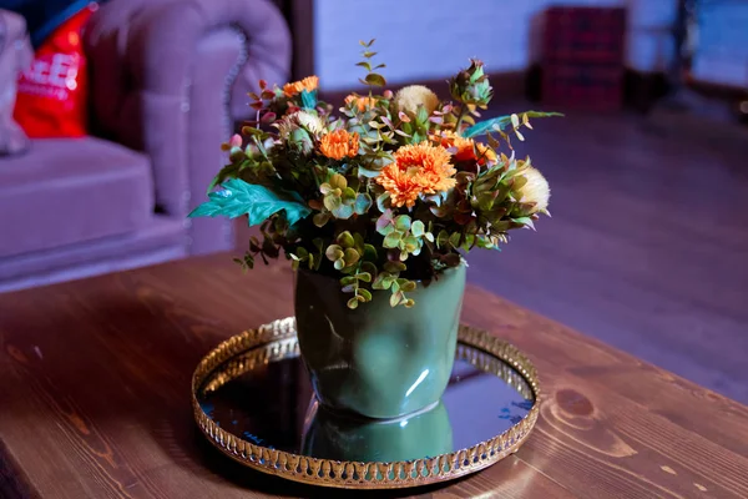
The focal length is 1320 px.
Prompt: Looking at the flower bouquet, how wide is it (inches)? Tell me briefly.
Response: Around 12.4 inches, I'd say.

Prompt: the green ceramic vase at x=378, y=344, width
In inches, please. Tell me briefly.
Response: Around 5.3 inches, I'd say.

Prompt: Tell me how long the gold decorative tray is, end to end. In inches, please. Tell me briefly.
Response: Probably 12.1 inches.

